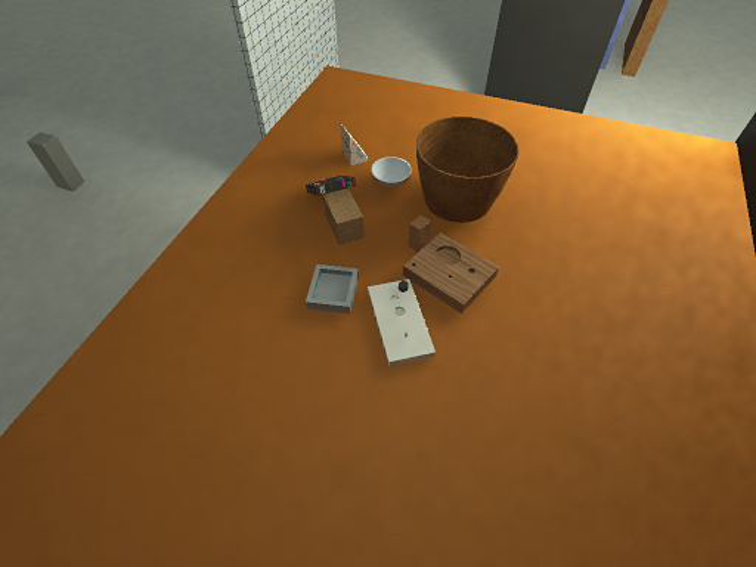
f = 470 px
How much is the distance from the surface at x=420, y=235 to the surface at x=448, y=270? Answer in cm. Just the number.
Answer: 9
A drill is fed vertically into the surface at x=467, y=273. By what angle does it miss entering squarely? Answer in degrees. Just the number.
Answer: 2
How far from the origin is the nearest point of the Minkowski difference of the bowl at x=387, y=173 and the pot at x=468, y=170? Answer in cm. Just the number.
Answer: 3
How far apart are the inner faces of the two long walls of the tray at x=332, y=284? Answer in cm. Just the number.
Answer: 6
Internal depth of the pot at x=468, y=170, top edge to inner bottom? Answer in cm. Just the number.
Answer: 14
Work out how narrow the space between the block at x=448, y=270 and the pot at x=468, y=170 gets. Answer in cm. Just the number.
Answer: 6
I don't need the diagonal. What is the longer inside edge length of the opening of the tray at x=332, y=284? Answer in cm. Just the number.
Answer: 7
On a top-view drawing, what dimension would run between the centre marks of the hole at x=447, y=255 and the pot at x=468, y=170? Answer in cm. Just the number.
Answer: 19
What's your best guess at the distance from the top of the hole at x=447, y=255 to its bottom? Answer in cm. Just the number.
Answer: 1
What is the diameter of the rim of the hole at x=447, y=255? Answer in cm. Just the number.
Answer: 5
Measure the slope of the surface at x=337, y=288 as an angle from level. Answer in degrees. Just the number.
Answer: 0
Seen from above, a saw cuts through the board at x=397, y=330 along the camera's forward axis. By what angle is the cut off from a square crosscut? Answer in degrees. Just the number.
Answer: 77
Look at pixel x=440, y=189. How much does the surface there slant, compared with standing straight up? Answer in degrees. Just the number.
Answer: 10
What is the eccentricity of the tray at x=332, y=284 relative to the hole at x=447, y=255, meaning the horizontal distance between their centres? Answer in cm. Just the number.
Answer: 23
